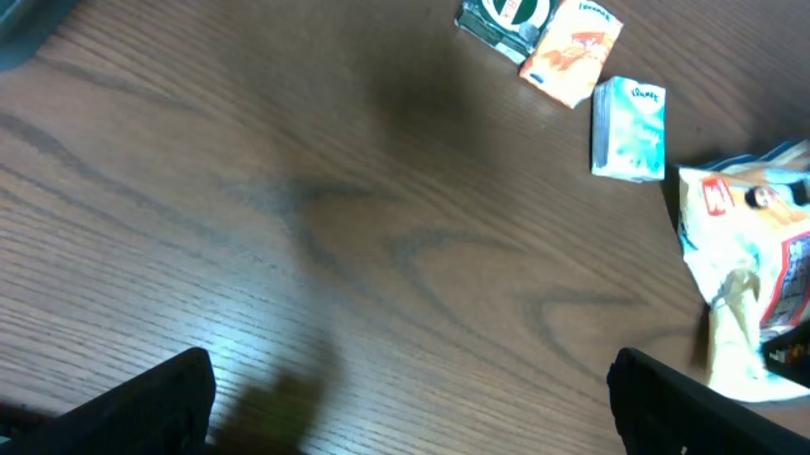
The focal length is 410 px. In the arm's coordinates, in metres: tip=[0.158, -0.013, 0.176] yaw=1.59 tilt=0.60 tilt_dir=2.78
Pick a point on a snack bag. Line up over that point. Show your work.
Snack bag: at (743, 231)
Where the gripper would land: (336, 303)
Gap right in the picture ≈ 0.327 m
Gap up in the picture ≈ 0.056 m
Picture right, in the arm's axes = (cos(yaw), sin(yaw)) = (cos(1.59), sin(1.59)) = (-0.019, 1.000)
Picture up, in the arm's axes = (-sin(yaw), cos(yaw)) = (-1.000, -0.019)
Move = gap right × picture right + gap up × picture up = 0.327 × (-0.019, 1.000) + 0.056 × (-1.000, -0.019) = (-0.062, 0.326) m
Target = tip + move = (0.158, -0.013) + (-0.062, 0.326) = (0.096, 0.313) m
Distance to move = √((-0.062)² + 0.326²) = 0.332 m
Lined up to begin with (within 0.02 m)? 0.332 ≥ 0.02, so no
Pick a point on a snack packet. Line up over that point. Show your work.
Snack packet: at (563, 65)
Where the gripper would land: (336, 303)
Gap right in the picture ≈ 0.158 m
Gap up in the picture ≈ 0.174 m
Picture right, in the arm's axes = (cos(yaw), sin(yaw)) = (cos(1.59), sin(1.59)) = (-0.019, 1.000)
Picture up, in the arm's axes = (-sin(yaw), cos(yaw)) = (-1.000, -0.019)
Move = gap right × picture right + gap up × picture up = 0.158 × (-0.019, 1.000) + 0.174 × (-1.000, -0.019) = (-0.177, 0.155) m
Target = tip + move = (0.158, -0.013) + (-0.177, 0.155) = (-0.019, 0.142) m
Distance to move = √((-0.177)² + 0.155²) = 0.235 m
Lined up to begin with (within 0.02 m)? 0.235 ≥ 0.02, so no
